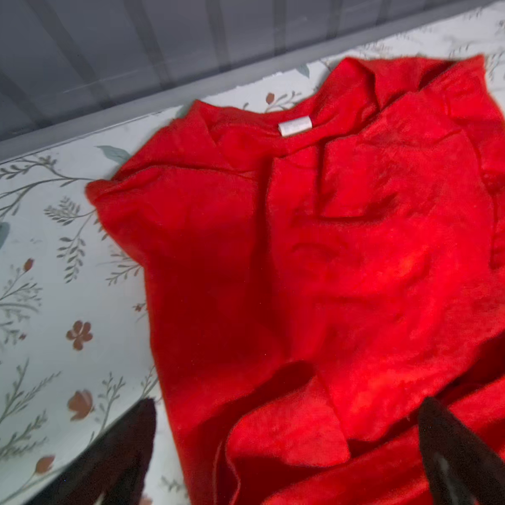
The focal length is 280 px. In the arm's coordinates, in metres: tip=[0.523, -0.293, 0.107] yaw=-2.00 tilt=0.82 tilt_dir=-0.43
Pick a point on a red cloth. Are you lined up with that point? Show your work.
Red cloth: at (357, 277)
Spot straight below the gripper: (282, 394)
Gap right in the image ≈ 0.050 m
Gap up in the image ≈ 0.065 m
Image right, in the arm's axes = (cos(yaw), sin(yaw)) = (cos(-2.00), sin(-2.00)) = (-0.416, -0.909)
Image up, in the arm's axes = (-sin(yaw), cos(yaw)) = (0.909, -0.416)
Move = gap right · image right + gap up · image up = 0.050 · (-0.416, -0.909) + 0.065 · (0.909, -0.416) = (0.038, -0.072) m
New position = tip + move = (0.523, -0.293) + (0.038, -0.072) = (0.561, -0.365) m
Length of the move = √(0.038² + (-0.072)²) = 0.081 m
Lined up (within 0.02 m)? 0.081 ≥ 0.02, so no
